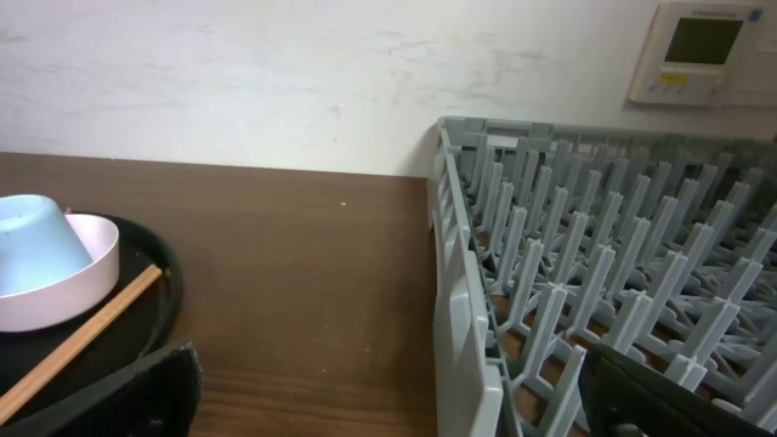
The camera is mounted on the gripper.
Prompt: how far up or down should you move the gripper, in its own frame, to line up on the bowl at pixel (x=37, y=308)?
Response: down 11.6 cm

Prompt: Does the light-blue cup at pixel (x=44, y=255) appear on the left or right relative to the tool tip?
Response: left

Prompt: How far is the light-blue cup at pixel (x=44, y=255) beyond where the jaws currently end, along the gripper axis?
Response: 19.0 cm

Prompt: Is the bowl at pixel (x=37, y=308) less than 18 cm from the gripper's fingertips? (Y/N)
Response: N

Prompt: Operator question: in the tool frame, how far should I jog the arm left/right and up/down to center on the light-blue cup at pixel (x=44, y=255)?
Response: left 26.7 cm / down 8.2 cm

